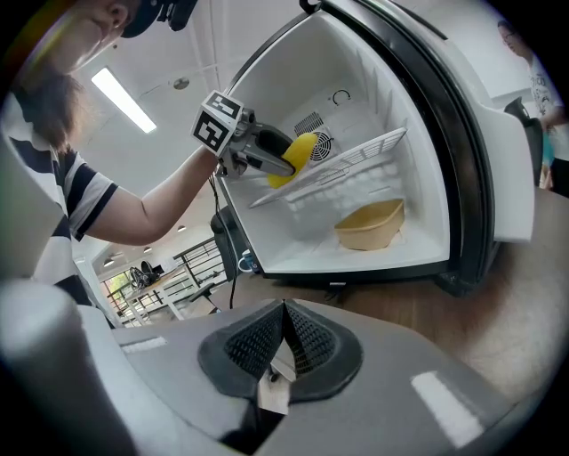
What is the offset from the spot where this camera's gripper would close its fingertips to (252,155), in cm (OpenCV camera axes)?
(-4.6, -17.5, 9.8)

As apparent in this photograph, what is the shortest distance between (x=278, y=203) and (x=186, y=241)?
3.86m

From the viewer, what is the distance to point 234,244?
1.04 meters

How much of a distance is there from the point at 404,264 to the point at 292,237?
334 millimetres

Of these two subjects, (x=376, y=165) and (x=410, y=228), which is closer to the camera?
(x=410, y=228)

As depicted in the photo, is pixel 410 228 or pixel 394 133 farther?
pixel 410 228

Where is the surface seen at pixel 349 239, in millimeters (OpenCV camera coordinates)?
(123, 19, 239)

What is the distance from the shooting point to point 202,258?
3144mm

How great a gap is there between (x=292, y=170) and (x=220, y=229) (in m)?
0.99

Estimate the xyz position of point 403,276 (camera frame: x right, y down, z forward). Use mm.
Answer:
(176, 71, 156)

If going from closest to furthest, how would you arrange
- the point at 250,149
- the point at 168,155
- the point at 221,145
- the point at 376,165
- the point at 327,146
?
the point at 221,145
the point at 250,149
the point at 376,165
the point at 327,146
the point at 168,155

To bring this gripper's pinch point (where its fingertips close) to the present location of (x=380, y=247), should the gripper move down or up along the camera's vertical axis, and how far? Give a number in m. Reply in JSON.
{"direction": "up", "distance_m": 0.022}

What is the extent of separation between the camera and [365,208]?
0.33 metres

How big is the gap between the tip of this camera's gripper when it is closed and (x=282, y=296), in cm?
21.6

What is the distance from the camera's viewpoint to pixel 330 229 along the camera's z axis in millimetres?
421

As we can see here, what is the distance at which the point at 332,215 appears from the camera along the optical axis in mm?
403

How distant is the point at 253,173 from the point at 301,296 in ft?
1.18

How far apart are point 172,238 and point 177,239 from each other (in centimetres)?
15.6

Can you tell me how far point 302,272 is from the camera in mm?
273

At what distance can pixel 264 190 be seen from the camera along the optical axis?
0.40 metres

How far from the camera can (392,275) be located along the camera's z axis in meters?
0.17

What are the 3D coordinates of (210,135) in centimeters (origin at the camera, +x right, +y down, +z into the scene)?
(-11.6, -14.6, 17.0)

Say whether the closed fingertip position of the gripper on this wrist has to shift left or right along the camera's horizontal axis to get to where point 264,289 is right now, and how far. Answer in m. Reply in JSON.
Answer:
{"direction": "left", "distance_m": 0.050}

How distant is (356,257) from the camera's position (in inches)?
8.71

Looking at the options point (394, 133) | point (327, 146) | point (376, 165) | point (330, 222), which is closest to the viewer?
point (394, 133)

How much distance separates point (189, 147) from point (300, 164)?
2636 mm

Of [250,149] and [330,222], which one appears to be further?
[330,222]
